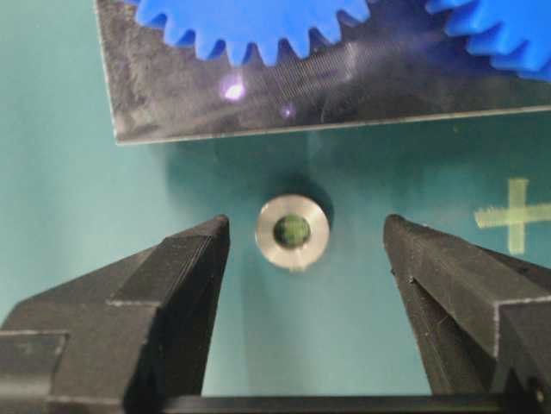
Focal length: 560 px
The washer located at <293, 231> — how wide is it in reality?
Roughly 2.4 centimeters.
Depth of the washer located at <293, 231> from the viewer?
Estimated at 18.3 centimeters.
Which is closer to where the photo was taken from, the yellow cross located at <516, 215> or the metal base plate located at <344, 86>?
Closer: the metal base plate
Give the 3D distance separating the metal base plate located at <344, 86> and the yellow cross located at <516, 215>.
Best guess: 7.6 centimeters.
